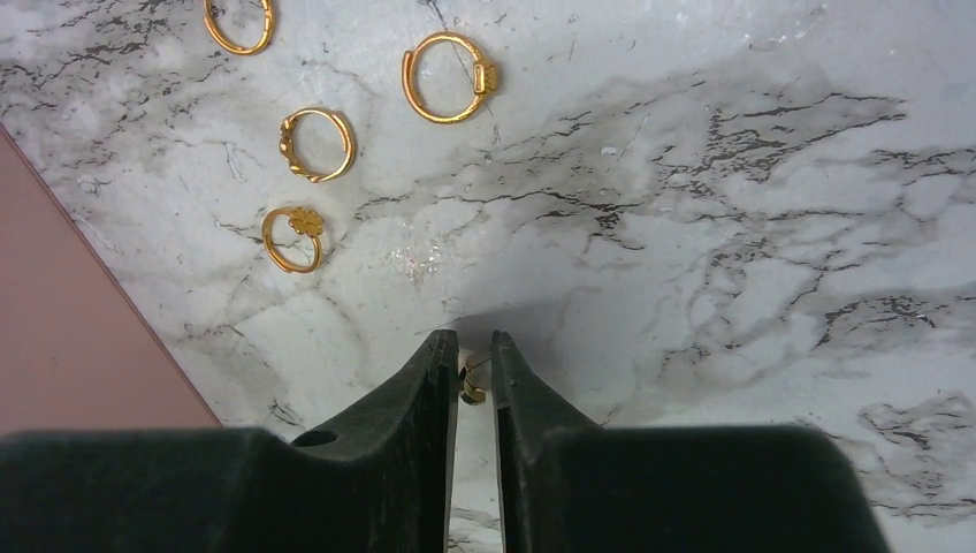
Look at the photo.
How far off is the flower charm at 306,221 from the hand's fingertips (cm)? Approximately 6.1 cm
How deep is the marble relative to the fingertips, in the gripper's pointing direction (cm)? Approximately 1.2 cm
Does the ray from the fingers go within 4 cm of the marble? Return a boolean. False
